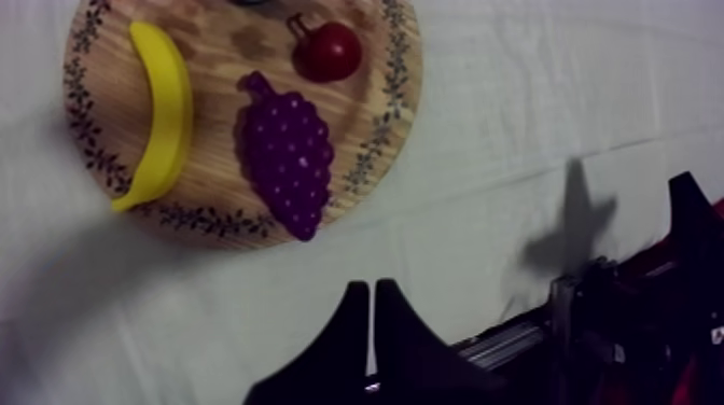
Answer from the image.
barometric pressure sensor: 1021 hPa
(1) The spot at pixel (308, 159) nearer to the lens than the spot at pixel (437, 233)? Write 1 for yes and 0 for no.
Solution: 1
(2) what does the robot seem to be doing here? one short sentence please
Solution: it looks like it's getting ready to pick up or sort toy fruit on a round board.
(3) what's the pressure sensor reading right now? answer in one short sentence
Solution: the pressure sensor reads 1021 hPa.
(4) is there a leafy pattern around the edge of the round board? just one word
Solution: yes
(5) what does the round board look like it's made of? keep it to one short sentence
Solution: it seems to be made of wood.
